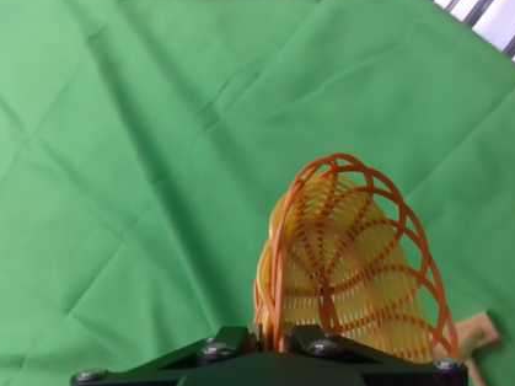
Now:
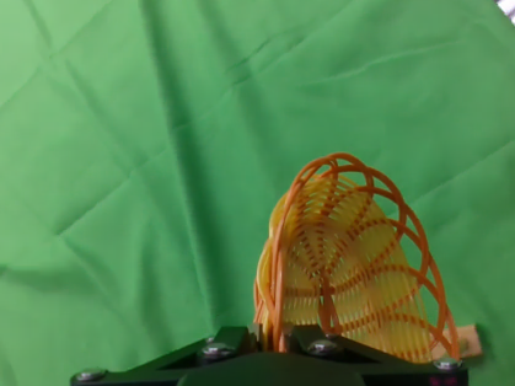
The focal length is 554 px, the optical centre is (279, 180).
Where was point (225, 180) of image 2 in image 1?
[215, 223]
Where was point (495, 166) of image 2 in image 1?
[469, 153]
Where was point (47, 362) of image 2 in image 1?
out of view
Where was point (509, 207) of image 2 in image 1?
[491, 189]
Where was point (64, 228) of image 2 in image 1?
[72, 305]
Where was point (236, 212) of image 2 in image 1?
[233, 251]
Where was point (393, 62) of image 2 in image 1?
[350, 75]
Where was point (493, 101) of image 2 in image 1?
[452, 92]
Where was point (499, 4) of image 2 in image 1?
[436, 0]
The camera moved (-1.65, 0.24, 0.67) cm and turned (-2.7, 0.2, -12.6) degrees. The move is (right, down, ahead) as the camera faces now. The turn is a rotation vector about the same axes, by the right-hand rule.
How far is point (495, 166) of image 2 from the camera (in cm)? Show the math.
Same point in image 1: (469, 153)
Lens distortion: small
Without the rotation = (469, 153) rotated by (2.7, -0.2, 12.6) degrees = (471, 169)
Disparity in x = 471 − 495 = -24 px
Pixels from centre = 471 − 279 = 192 px
Depth = (focal length × move right − pixels from centre × move ahead) ÷ disparity = (554 × (-1.65) − 192 × 0.67) ÷ (-24) = (-914.1 − 128.64) ÷ (-24) = -1042.74 ÷ (-24) = 43.4 cm
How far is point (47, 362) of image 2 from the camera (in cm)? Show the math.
Same point in image 1: out of view, so can't triangulate
Depth ≈ 61.1 cm
